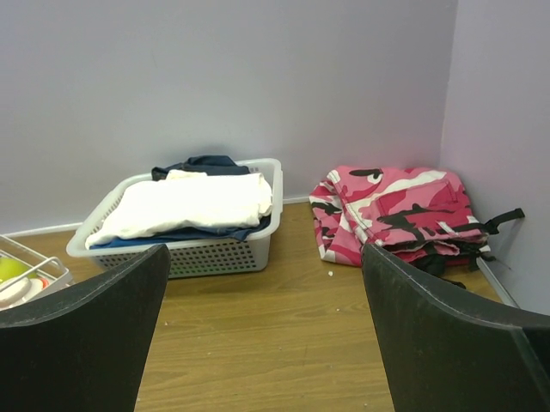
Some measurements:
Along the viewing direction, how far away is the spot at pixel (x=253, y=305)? Estimated at 515 millimetres.
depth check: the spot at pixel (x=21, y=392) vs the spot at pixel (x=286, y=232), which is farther I think the spot at pixel (x=286, y=232).
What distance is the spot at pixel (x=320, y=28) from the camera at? 582 millimetres, roughly.
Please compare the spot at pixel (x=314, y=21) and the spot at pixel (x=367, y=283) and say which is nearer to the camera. The spot at pixel (x=367, y=283).
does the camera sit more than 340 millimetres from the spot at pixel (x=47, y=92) Yes.
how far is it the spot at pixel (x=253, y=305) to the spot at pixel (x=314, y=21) The distance is about 484 millimetres.
